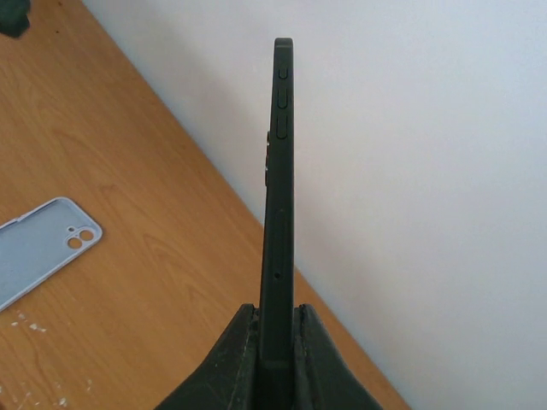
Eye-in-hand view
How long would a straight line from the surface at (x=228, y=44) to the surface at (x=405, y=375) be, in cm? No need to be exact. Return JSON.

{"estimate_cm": 64}

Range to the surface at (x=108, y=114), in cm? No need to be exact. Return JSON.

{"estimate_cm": 55}

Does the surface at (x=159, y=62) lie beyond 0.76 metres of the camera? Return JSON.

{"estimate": false}

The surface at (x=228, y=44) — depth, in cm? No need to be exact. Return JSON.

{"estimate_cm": 52}

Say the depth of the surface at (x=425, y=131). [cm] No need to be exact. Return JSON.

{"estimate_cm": 43}

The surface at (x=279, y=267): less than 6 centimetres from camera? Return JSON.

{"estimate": false}

